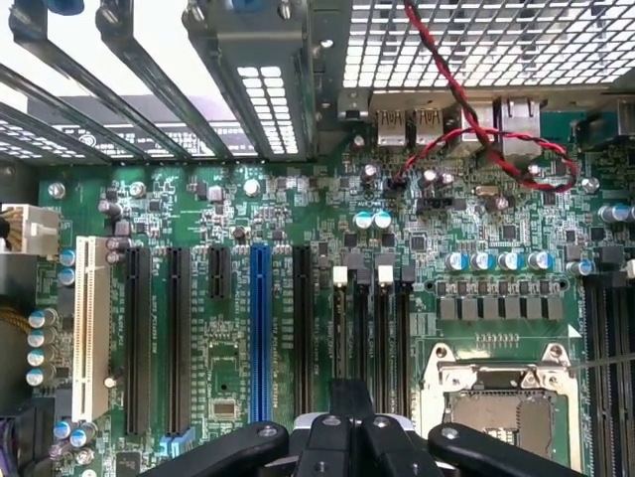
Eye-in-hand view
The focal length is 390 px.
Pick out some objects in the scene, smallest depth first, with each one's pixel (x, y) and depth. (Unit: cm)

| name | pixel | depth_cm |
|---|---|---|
| white expansion slot | [92, 279] | 18.2 |
| silver capacitor | [82, 435] | 18.5 |
| black memory slot | [596, 335] | 18.5 |
| silver capacitor | [618, 213] | 18.6 |
| black memory slot | [303, 287] | 18.6 |
| black expansion slot | [178, 311] | 18.6 |
| silver capacitor | [38, 338] | 18.7 |
| blue expansion slot | [261, 320] | 18.7 |
| silver capacitor | [44, 375] | 18.8 |
| green motherboard | [267, 283] | 18.8 |
| black expansion slot | [609, 301] | 18.8 |
| black memory slot | [361, 291] | 18.8 |
| black memory slot | [382, 375] | 18.8 |
| black memory slot | [403, 336] | 18.9 |
| black expansion slot | [138, 269] | 18.9 |
| black expansion slot | [219, 256] | 19.0 |
| silver capacitor | [48, 316] | 19.0 |
| silver capacitor | [110, 209] | 19.1 |
| black memory slot | [339, 359] | 19.1 |

